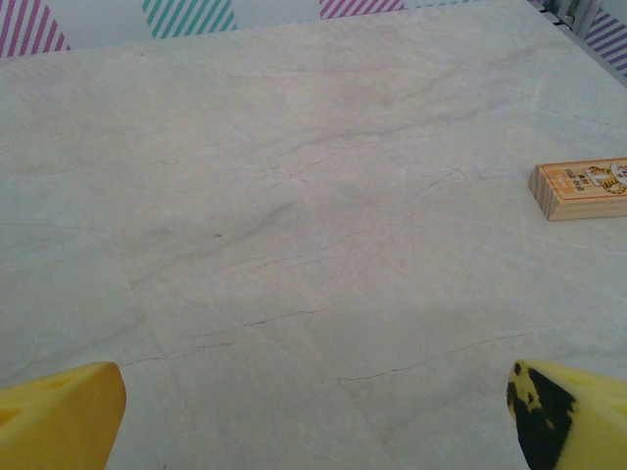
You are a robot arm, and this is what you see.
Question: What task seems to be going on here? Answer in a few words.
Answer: Possibly reaching for a wooden block

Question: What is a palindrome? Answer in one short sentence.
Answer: A palindrome is a word or phrase that reads the same forwards and backwards.

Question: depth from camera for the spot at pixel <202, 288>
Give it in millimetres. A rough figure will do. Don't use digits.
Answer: one hundred eighty-nine millimetres

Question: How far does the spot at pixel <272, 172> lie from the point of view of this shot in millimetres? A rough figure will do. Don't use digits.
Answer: two hundred thirty-eight millimetres

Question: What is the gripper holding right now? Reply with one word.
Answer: Nothing

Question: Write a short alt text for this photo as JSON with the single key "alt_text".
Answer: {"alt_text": "Two yellow gripper fingertips over a pale, marble-look surface, with a small wooden block with an orange printed top at the right edge"}

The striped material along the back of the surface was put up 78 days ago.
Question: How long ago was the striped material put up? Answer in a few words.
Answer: 78 days ago

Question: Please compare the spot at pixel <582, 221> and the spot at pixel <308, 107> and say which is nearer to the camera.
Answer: the spot at pixel <582, 221>

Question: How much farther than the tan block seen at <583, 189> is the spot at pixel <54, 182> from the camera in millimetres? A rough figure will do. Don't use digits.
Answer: fifty-seven millimetres

